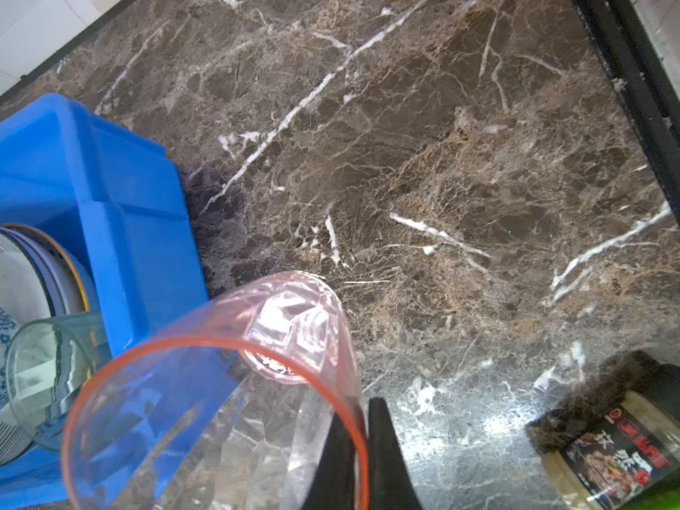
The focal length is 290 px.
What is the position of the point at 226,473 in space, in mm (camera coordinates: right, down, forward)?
(-45, 81, 119)

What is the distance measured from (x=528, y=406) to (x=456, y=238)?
0.130 metres

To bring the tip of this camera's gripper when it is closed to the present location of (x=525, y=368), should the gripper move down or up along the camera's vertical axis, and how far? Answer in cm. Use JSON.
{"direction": "down", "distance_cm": 3.1}

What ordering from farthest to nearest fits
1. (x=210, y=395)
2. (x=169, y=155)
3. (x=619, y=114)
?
(x=169, y=155)
(x=619, y=114)
(x=210, y=395)

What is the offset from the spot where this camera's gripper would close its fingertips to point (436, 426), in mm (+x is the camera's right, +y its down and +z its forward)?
(72, 80, 131)

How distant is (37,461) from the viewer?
27.1 centimetres

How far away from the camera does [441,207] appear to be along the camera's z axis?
223mm

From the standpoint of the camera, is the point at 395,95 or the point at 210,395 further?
the point at 395,95

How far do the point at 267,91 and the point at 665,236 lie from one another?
329mm

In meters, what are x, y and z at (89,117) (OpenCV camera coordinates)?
(-0.170, -0.088, 0.209)

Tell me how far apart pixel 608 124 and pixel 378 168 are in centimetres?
16.7

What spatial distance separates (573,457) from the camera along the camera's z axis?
0.176m

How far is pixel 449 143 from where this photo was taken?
8.68 inches

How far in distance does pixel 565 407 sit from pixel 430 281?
0.128m

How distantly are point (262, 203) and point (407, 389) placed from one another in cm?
19.8

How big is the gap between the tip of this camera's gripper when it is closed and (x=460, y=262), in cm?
15.9

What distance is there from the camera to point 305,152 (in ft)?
0.842

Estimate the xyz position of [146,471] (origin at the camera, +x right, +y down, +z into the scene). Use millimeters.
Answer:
(-65, 69, 103)

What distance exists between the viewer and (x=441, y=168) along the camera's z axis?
0.222 m

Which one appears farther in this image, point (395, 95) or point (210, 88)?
point (210, 88)

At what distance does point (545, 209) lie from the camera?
201mm

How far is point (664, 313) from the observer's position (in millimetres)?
179

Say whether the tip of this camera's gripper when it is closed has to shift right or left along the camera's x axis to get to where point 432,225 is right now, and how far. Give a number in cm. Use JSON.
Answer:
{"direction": "right", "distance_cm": 6.8}

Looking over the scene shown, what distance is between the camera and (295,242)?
0.854 feet

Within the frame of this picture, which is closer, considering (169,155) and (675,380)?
(675,380)

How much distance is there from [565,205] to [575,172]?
0.076 ft

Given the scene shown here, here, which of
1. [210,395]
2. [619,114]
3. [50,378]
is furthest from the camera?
[50,378]
